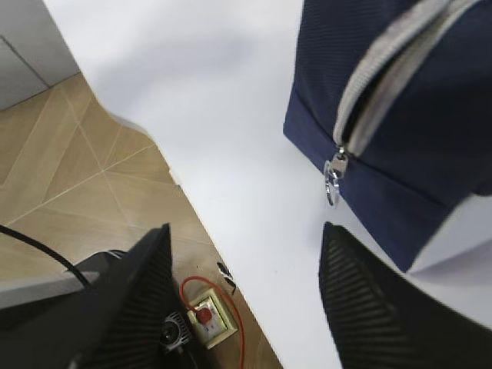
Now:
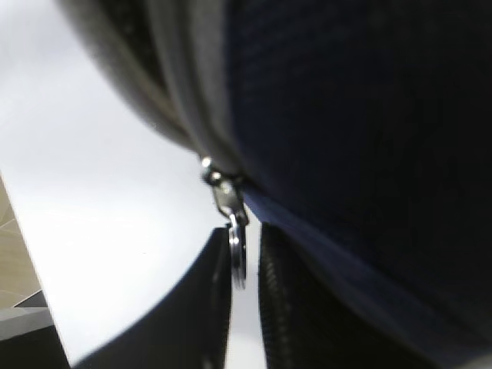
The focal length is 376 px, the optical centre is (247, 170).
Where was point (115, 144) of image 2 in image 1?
[231, 136]
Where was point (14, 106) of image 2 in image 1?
[160, 109]
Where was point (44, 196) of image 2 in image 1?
[190, 167]
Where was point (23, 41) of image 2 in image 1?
[158, 63]
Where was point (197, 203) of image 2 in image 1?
[287, 175]
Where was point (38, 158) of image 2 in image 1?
[182, 144]
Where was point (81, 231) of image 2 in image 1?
[216, 189]
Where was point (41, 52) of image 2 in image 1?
[172, 72]
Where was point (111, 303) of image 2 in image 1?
[239, 231]
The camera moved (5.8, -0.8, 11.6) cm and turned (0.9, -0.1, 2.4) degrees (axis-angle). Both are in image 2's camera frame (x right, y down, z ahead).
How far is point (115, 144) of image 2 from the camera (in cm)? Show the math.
In image 1: (231, 136)
Lens distortion: small
With the camera's turn undone = (231, 136) rotated by (-0.9, 0.1, -2.4) degrees = (230, 143)
Shift in x = 230 - 115 = 115 px
Pixels from centre = 230 - 247 = -17 px
Depth = (focal length × move right - pixels from centre × move ahead) / shift = (376 × 5.8 - (-17) × 11.6) / 115 = (2180.8 - (-197.2)) / 115 = 2378 / 115 = 20.7 cm
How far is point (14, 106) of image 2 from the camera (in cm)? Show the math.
In image 1: (160, 109)
Lens distortion: small
With the camera's turn undone = (160, 109) rotated by (-0.9, 0.1, -2.4) degrees = (159, 119)
Shift in x = 159 - 14 = 145 px
Pixels from centre = 159 - 247 = -88 px
Depth = (focal length × move right - pixels from centre × move ahead) / shift = (376 × 5.8 - (-88) × 11.6) / 145 = (2180.8 - (-1020.8)) / 145 = 3201.6 / 145 = 22.1 cm
